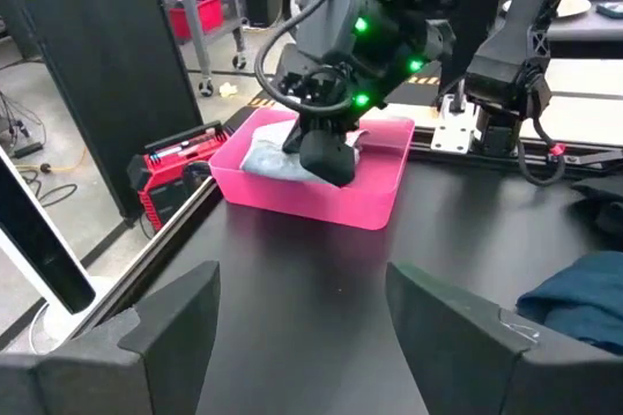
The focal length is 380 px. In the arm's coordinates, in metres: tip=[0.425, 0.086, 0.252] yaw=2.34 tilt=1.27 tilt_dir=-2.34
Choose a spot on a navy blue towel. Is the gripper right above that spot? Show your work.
Navy blue towel: at (581, 304)
Going straight down, the gripper lands: below the picture
Gap right in the picture ≈ 0.233 m
Gap up in the picture ≈ 0.128 m
Picture right, in the arm's axes = (cos(yaw), sin(yaw)) = (cos(2.34), sin(2.34)) = (-0.696, 0.718)
Picture up, in the arm's axes = (-sin(yaw), cos(yaw)) = (-0.718, -0.696)
Move = gap right × picture right + gap up × picture up = 0.233 × (-0.696, 0.718) + 0.128 × (-0.718, -0.696) = (-0.254, 0.078) m
Target = tip + move = (0.425, 0.086) + (-0.254, 0.078) = (0.171, 0.164) m
Distance to move = √((-0.254)² + 0.078²) = 0.266 m
Lined up (within 0.02 m)? 0.266 ≥ 0.02, so no
